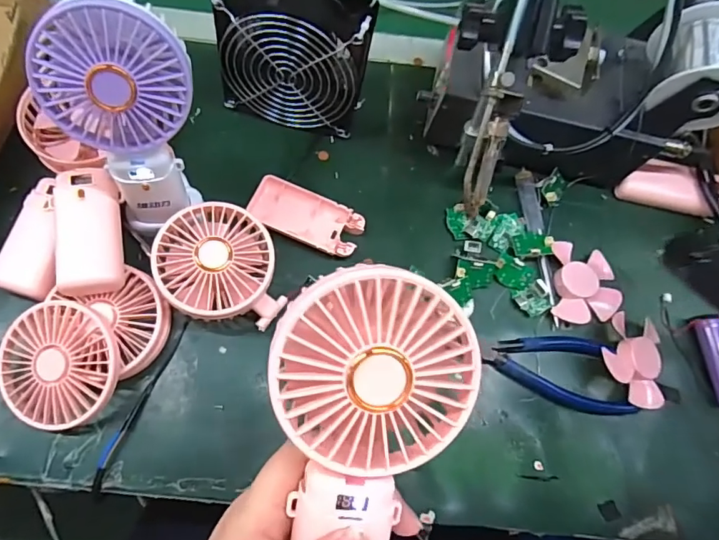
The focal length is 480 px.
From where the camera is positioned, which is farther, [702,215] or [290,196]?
[702,215]

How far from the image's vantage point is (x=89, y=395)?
318 mm

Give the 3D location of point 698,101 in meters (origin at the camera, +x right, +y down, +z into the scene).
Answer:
(0.236, -0.119, 0.369)

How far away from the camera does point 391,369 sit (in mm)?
203

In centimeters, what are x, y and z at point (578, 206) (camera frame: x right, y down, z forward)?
(19.5, -5.8, 46.2)

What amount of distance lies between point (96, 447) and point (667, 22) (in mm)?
505

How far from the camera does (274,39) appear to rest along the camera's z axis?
1.203 feet

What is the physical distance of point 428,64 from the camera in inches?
19.30

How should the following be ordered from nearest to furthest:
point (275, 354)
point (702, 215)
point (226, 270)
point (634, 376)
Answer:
point (275, 354) < point (226, 270) < point (634, 376) < point (702, 215)

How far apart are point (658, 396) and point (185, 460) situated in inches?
13.92

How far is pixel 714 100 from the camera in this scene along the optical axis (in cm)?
36.3

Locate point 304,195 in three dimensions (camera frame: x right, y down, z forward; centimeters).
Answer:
(-5.0, -6.5, 41.9)

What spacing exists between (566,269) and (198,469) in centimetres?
33.1

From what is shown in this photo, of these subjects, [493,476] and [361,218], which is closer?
[493,476]

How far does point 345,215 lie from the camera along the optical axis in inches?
16.37

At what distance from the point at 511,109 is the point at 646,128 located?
0.533ft

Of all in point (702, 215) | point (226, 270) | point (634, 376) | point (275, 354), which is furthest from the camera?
point (702, 215)

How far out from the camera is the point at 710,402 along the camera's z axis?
0.41 m

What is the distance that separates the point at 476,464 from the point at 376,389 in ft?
0.66

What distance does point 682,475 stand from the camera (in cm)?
39.1

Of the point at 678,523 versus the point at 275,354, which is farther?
the point at 678,523

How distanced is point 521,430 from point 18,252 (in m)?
0.40

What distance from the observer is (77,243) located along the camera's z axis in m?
0.33
